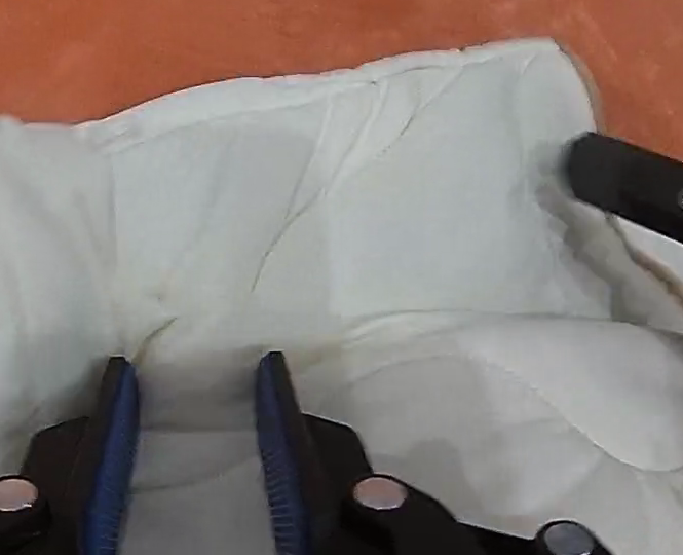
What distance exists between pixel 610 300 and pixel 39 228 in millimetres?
169

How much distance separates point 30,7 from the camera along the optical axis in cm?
14.3

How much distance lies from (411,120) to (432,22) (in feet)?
0.26

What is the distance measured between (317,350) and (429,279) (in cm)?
3.6

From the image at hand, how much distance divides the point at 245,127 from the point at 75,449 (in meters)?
0.09

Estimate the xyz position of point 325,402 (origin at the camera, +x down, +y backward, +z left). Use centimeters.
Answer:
(2.6, -13.0, 0.3)

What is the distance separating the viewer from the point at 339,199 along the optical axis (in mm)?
153

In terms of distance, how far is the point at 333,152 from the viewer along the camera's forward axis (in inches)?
6.16

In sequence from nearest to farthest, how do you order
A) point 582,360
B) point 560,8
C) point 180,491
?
point 180,491
point 582,360
point 560,8

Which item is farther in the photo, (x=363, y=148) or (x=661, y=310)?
(x=661, y=310)

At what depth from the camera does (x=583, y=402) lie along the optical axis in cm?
14.4

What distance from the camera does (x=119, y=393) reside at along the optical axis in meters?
0.10

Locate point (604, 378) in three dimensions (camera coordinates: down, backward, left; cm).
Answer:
(2.6, -14.8, -6.7)

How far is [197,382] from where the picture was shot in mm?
127

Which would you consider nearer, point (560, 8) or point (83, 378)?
point (83, 378)

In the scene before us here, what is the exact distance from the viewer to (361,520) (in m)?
0.08

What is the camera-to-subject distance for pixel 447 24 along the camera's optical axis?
9.04 inches

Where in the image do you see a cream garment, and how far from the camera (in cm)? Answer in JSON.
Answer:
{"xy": [296, 214], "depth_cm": 14.7}
